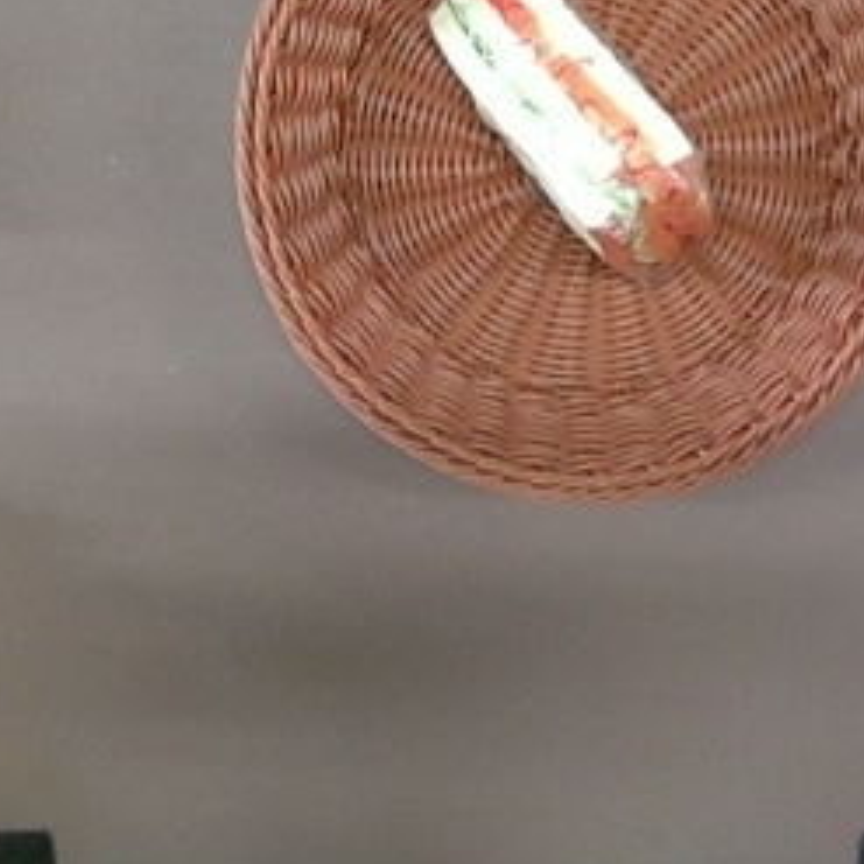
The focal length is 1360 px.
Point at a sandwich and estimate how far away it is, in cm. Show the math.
Position in the image: (568, 106)
Edge pixels: (515, 156), (622, 66)
Size in pixels = √((622 − 515)² + (156 − 66)²) = 140 px
Real size ≈ 5.2 cm
Distance = focal length × real size / size in pixels = 1360 × 5.2 / 140 = 50.5 cm
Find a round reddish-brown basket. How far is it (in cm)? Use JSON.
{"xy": [386, 316], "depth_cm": 61.0}
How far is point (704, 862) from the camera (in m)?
0.691
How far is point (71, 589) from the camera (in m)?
0.670
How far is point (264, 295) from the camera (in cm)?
63.4
